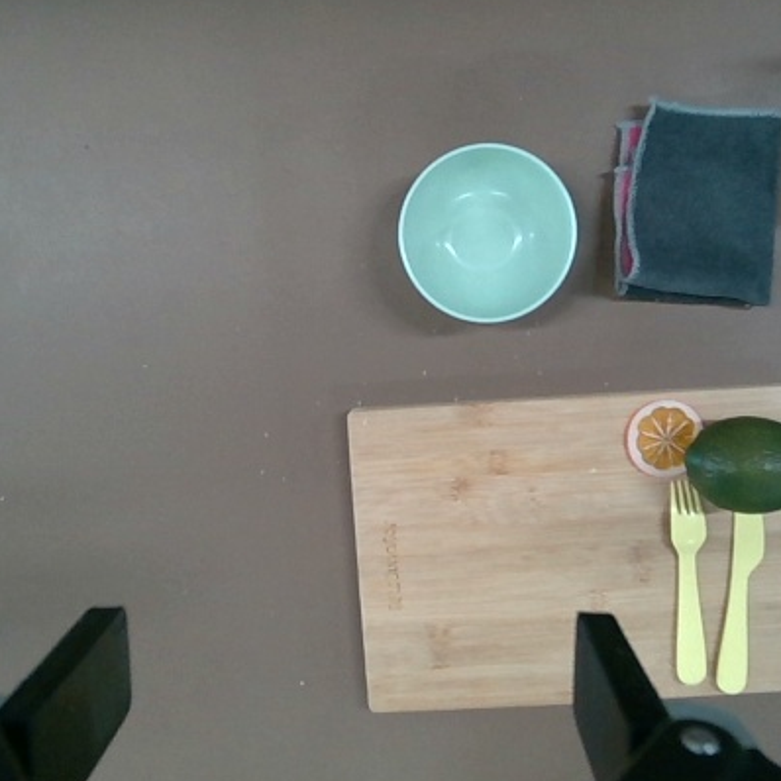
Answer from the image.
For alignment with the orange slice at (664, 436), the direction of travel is right.
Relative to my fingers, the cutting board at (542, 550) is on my right.
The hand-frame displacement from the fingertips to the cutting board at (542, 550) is 11cm right, 13cm down and 39cm forward.
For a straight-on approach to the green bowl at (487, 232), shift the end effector 7cm right and 10cm up.
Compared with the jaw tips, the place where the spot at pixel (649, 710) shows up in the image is lower.
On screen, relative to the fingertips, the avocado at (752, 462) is higher.
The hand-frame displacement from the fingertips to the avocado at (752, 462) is 24cm right, 5cm down and 33cm forward.
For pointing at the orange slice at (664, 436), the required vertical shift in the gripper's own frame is down.
